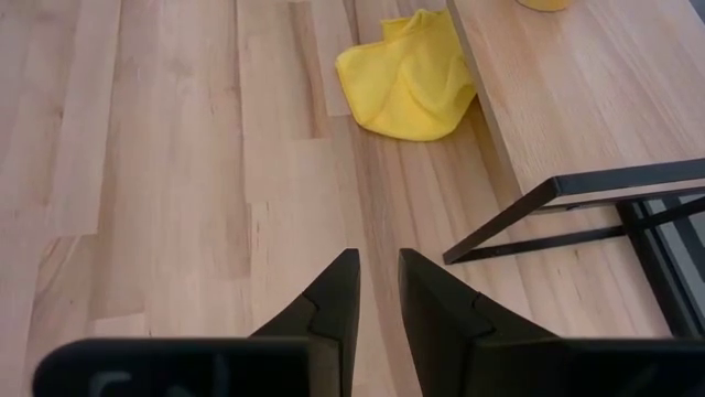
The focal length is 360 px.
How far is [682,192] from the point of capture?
212 mm

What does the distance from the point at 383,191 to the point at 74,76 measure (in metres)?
0.362

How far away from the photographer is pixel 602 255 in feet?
1.198

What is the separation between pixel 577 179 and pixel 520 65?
0.361 ft

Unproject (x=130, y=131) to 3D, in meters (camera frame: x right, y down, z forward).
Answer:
(-0.229, -0.072, 0.373)

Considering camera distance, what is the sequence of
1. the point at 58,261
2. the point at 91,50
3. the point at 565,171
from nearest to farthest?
the point at 565,171, the point at 58,261, the point at 91,50

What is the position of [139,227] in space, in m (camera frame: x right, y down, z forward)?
(-0.198, 0.026, 0.337)

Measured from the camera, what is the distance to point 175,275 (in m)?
0.324

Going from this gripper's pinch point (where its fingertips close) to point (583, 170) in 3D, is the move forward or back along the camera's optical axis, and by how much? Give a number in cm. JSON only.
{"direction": "forward", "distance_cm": 11.8}

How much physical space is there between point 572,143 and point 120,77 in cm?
44.4

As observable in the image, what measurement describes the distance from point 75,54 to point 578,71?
50.3 cm

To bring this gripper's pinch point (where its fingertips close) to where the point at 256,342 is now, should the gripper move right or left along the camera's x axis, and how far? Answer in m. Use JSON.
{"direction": "left", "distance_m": 0.020}

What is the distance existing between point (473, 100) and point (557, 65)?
0.165 meters

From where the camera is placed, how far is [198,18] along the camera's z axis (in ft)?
1.429

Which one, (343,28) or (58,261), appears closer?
(58,261)

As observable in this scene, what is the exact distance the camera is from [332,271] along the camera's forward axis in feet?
0.288

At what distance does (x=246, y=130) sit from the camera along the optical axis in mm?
384

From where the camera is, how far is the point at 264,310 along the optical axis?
31.9 centimetres

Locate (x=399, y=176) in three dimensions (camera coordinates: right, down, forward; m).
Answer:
(0.052, -0.025, 0.378)

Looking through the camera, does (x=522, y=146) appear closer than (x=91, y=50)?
Yes

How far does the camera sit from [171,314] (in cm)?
31.1

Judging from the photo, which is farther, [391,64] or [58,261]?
[391,64]

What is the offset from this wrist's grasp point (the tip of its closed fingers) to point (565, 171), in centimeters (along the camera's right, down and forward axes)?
(12.6, -3.7, 11.7)

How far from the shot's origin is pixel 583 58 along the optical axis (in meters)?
0.262

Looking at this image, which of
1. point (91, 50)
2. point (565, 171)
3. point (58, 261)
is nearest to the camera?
point (565, 171)

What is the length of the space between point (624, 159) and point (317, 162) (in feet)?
0.845

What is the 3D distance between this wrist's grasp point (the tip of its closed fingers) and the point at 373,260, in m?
0.238
